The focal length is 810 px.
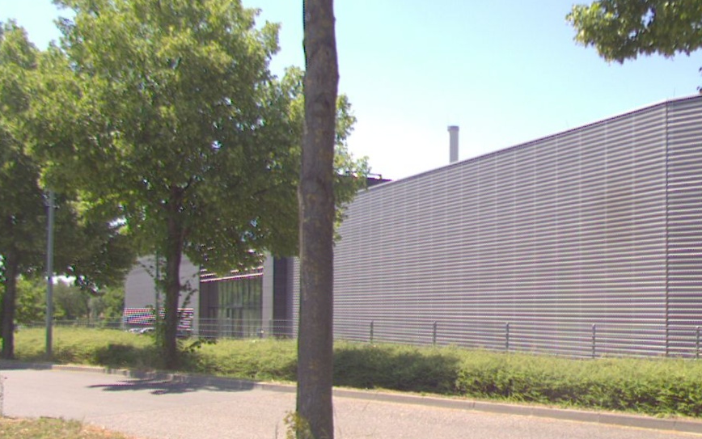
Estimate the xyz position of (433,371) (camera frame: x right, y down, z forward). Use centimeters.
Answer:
(181, 324, 1751)

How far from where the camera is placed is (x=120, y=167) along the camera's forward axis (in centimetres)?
1809

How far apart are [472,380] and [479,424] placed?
6905 mm

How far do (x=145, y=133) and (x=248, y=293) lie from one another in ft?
137

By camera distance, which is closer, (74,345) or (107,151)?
(107,151)

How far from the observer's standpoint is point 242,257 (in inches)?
866

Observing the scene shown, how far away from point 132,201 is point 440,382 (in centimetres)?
839

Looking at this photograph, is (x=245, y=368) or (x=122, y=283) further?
(x=122, y=283)

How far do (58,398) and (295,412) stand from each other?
5551mm

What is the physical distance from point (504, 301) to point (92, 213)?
557 inches

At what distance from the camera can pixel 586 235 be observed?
24.9m

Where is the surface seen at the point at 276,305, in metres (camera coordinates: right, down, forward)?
(-4.42, 5.20, 50.98)

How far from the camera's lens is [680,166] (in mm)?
21616

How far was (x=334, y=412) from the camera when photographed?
37.8 feet

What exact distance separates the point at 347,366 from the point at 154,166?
6294 millimetres

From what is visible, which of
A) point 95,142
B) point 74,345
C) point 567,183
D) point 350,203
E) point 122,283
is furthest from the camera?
point 74,345

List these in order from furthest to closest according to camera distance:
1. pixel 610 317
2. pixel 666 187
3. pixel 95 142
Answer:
pixel 610 317 → pixel 666 187 → pixel 95 142

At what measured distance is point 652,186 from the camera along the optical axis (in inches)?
881

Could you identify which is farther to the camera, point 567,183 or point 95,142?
point 567,183

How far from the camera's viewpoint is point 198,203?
18941mm

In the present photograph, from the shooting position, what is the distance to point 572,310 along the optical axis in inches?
1000

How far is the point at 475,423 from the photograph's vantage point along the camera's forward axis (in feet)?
32.4

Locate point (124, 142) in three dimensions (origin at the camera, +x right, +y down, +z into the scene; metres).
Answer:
(-4.35, -1.43, 17.15)
